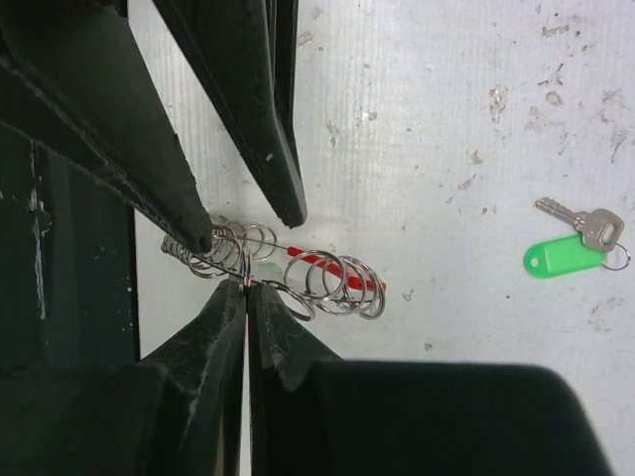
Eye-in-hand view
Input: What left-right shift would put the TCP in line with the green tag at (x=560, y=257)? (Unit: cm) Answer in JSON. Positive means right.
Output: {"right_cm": 19.3}
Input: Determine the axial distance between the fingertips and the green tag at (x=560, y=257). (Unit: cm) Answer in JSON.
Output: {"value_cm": 7.8}
